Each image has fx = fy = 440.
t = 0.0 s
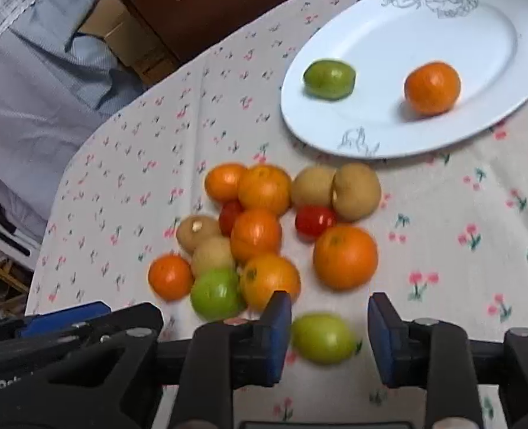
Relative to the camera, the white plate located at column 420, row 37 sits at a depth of 29.1 cm.
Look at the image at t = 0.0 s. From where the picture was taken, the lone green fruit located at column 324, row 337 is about 18.2 cm away.
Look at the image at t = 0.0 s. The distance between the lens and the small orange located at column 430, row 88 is 22.4 cm.
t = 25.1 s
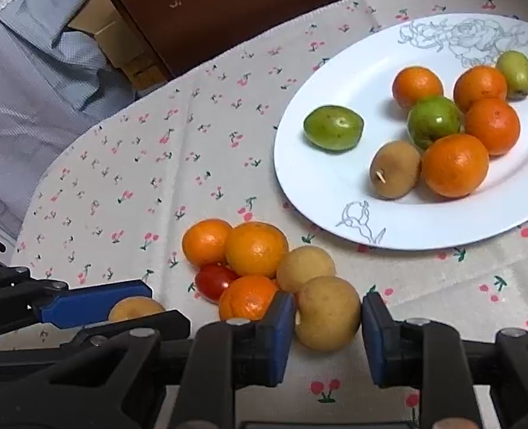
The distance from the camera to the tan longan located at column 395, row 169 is 21.0 cm.
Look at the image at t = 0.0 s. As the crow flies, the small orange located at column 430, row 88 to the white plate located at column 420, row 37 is 9.3 cm.
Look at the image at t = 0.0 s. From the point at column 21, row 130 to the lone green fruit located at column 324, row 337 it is 70.3 cm.
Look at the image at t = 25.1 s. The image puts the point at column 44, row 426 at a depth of 5.6 cm.
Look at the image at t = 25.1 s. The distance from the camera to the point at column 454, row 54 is 27.3 cm.
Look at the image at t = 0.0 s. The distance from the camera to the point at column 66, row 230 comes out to 43.3 cm.
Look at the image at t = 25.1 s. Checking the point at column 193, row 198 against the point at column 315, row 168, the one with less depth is the point at column 315, row 168.
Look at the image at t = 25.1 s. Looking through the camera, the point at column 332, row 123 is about 25.2 cm away.
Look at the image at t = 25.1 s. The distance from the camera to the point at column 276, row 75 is 36.4 cm.
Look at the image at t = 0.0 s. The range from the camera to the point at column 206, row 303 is 23.4 cm.
